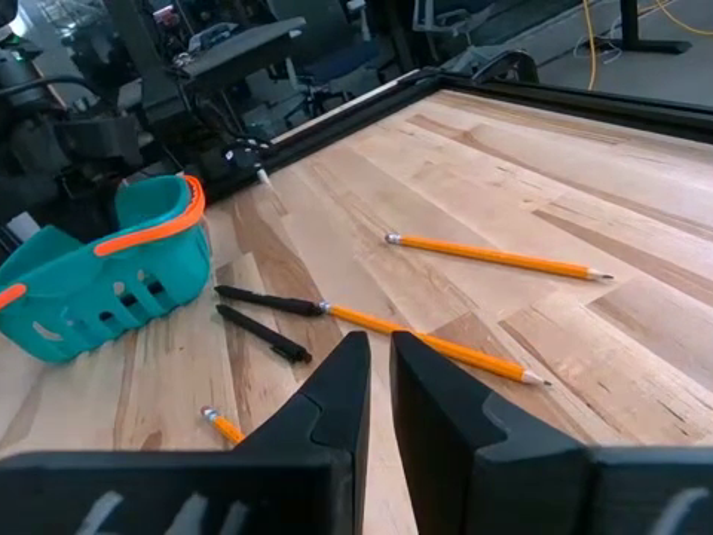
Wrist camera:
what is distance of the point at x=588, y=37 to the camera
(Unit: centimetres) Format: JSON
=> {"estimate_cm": 355.6}
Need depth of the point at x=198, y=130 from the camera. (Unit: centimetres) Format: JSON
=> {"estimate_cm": 67.1}
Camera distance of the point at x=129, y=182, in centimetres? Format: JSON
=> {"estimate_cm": 57.1}
